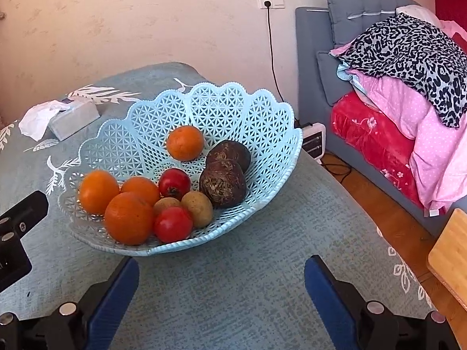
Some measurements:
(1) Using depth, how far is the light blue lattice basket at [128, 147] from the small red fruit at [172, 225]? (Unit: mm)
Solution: 146 millimetres
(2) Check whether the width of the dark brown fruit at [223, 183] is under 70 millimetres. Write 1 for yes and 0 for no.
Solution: 1
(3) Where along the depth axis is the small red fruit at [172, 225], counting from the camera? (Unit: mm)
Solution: 160 millimetres
